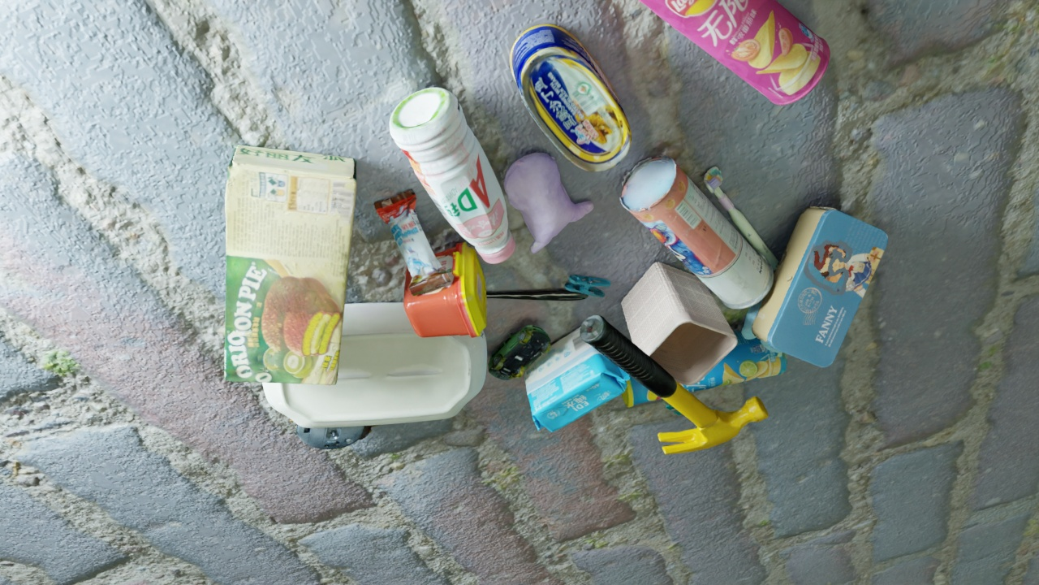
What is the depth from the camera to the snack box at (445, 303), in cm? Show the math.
Opposite edges: (457, 243), (457, 335)
Physical span across the line of sight ≈ 10.1 cm
Span in pixels = 335 - 243 = 92 px
Focal length ≈ 740 px
Depth = focal length · physical span / span in pixels = 740 · 10.1 / 92 = 81.2 cm
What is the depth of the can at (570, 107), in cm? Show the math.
Opposite edges: (528, 28), (610, 168)
Physical span across the line of sight ≈ 15.1 cm
Span in pixels = √((610 - 528)² + (168 - 28)²) = 162 px
Depth = focal length · physical span / span in pixels = 740 · 15.1 / 162 = 69.0 cm
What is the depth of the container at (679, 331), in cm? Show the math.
Opposite edges: (634, 284), (721, 360)
Physical span across the line of sight ≈ 13.6 cm
Span in pixels = √((721 - 634)² + (360 - 284)²) = 116 px
Depth = focal length · physical span / span in pixels = 740 · 13.6 / 116 = 86.8 cm
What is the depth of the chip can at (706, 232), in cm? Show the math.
Opposite edges: (633, 167), (764, 297)
Physical span across the line of sight ≈ 20.3 cm
Span in pixels = √((764 - 633)² + (297 - 167)²) = 185 px
Depth = focal length · physical span / span in pixels = 740 · 20.3 / 185 = 81.2 cm
